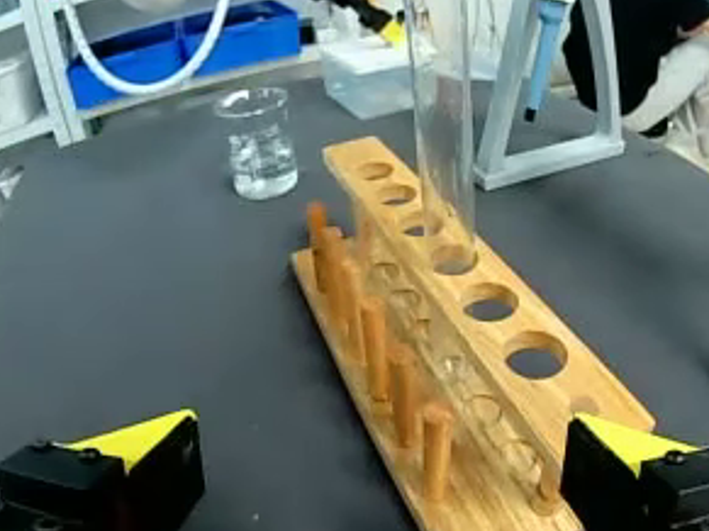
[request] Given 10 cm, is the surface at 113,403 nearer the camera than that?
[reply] no
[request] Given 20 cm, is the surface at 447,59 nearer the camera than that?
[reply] yes
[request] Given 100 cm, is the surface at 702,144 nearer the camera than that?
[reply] no
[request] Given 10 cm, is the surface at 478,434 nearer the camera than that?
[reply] no
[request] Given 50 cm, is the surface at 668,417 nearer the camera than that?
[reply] yes
